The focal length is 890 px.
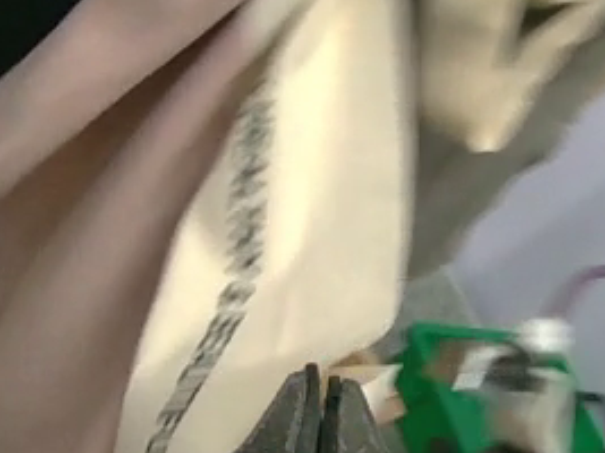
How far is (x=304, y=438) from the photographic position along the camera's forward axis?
11.1cm

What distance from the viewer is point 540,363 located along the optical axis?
0.416 metres

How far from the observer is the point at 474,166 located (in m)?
0.415

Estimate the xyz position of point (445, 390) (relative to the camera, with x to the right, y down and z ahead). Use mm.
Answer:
(117, 135, 716)

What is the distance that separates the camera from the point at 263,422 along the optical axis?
0.390ft

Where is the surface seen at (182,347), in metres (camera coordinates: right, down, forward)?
(-0.024, 0.025, 0.180)

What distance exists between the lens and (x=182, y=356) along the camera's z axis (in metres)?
0.179

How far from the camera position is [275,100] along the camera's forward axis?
0.196m

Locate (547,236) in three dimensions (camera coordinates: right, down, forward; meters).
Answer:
(0.271, 0.011, 0.969)

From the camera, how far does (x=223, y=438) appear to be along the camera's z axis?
179 millimetres

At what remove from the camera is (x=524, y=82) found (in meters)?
0.361

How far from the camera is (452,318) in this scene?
3.036 feet
